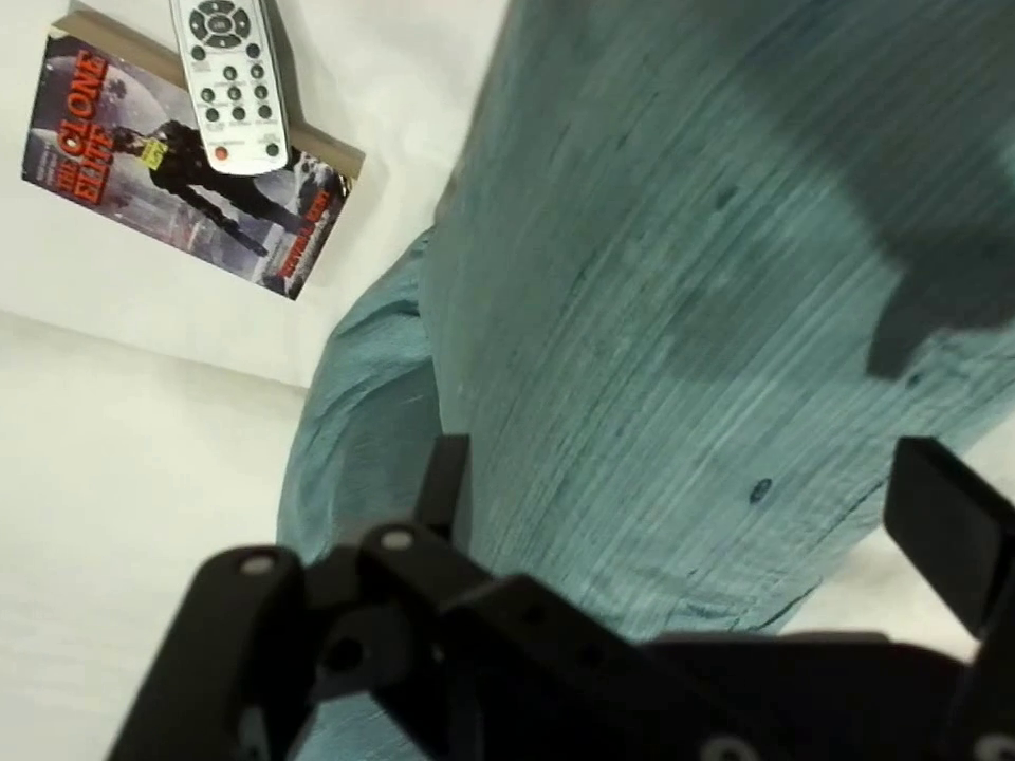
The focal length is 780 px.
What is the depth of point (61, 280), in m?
0.552
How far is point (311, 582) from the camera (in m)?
0.112
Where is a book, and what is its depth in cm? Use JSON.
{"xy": [113, 156], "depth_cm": 45.4}
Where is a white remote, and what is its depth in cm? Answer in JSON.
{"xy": [225, 49], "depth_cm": 41.0}
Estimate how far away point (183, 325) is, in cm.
57.8
